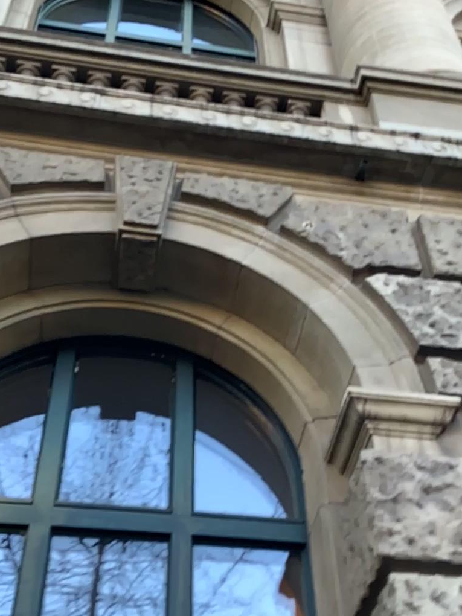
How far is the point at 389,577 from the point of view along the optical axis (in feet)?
9.82

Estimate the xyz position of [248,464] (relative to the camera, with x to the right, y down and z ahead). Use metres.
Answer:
(0.09, 0.78, 4.75)

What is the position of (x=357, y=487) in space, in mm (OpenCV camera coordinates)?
(448, 635, 3370)

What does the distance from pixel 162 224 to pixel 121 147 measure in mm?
548

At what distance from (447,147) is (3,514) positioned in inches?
107

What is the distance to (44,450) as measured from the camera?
3829 mm

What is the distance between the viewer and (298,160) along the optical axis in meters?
4.72

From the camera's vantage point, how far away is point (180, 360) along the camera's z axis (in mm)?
4485

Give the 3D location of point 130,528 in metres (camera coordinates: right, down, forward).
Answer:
(-0.38, 0.84, 3.66)

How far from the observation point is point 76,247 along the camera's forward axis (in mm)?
4249

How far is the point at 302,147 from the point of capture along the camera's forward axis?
474 centimetres

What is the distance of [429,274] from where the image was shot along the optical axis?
4188 millimetres

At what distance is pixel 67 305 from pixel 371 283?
52.3 inches

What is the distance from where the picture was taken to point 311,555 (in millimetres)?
3562

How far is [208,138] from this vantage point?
4.68 meters
